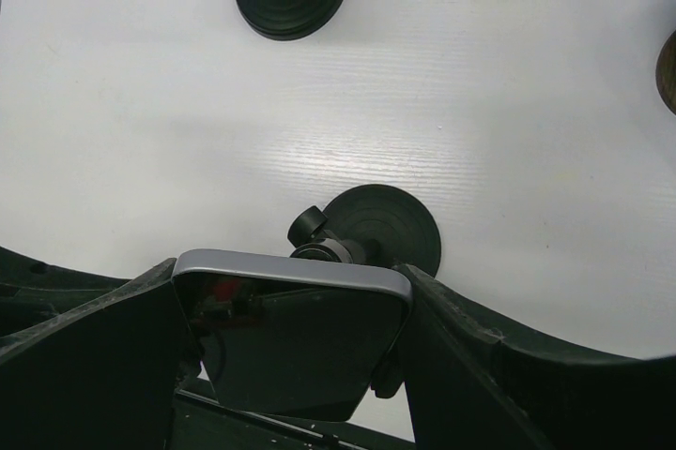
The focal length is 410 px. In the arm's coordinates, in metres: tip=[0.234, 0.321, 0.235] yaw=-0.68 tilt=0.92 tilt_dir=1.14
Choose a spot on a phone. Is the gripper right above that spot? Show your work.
Phone: at (295, 321)
Where the gripper would land: (292, 272)
Error right in the picture: about 0.011 m
Error up in the picture: about -0.010 m
Picture right, in the arm's axes = (cos(yaw), sin(yaw)) = (cos(-0.68), sin(-0.68)) = (0.778, -0.629)
Picture up, in the arm's axes = (-sin(yaw), cos(yaw)) = (0.629, 0.778)
Move = error right * picture right + error up * picture up = 0.011 * (0.778, -0.629) + (-0.010) * (0.629, 0.778) = (0.002, -0.015) m
New position = tip + move = (0.234, 0.321) + (0.002, -0.015) = (0.236, 0.306) m
Length of the move = sqrt(0.002^2 + (-0.015)^2) = 0.015 m
Lined up (within 0.02 m)? 0.015 < 0.02, so yes
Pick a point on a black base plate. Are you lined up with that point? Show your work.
Black base plate: at (376, 213)
Where the gripper would land: (292, 272)
Error right in the picture: about 0.004 m
Error up in the picture: about 0.029 m
Picture right, in the arm's axes = (cos(yaw), sin(yaw)) = (cos(-0.68), sin(-0.68)) = (0.778, -0.629)
Picture up, in the arm's axes = (-sin(yaw), cos(yaw)) = (0.629, 0.778)
Move = error right * picture right + error up * picture up = 0.004 * (0.778, -0.629) + 0.029 * (0.629, 0.778) = (0.021, 0.020) m
New position = tip + move = (0.234, 0.321) + (0.021, 0.020) = (0.255, 0.341) m
Length of the move = sqrt(0.021^2 + 0.020^2) = 0.029 m
Lined up (within 0.02 m)? 0.029 >= 0.02, so no
